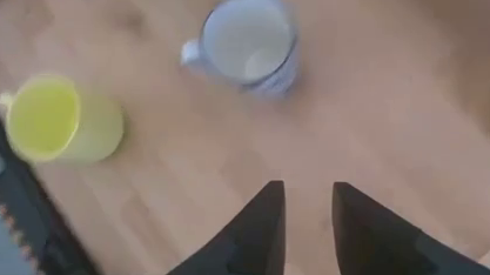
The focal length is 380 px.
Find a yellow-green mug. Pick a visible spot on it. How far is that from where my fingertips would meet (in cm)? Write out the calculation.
Where the fingertips would meet: at (318, 200), depth ≈ 10.9 cm
Yellow-green mug: at (47, 135), depth ≈ 41.7 cm
Forward = object depth - fingertip depth = 41.7 - 10.9 = 30.8 cm
Right of the fingertips ≈ -26.9 cm
Down from the fingertips ≈ -1.9 cm
Total distance = √(forward² + right² + down²) = √(30.8² + (-26.9)² + (-1.9)²) = 40.9 cm
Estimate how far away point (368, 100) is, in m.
0.410
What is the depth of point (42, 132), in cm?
41.4
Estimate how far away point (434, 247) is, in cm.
6.7
